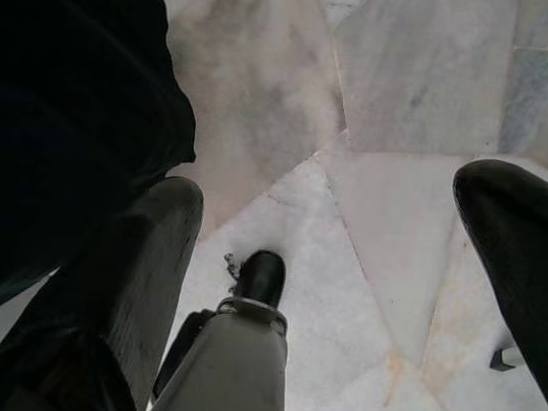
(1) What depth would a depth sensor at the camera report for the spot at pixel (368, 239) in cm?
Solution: 63.6 centimetres
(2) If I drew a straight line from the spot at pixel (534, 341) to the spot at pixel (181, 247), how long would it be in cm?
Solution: 7.2 centimetres
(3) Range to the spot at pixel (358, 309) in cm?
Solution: 64.4 centimetres
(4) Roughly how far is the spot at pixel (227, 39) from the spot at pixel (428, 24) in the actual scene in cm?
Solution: 31.1 centimetres
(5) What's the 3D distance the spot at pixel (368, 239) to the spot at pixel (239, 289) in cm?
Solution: 21.2 centimetres
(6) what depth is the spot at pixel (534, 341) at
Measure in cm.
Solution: 7.5 centimetres
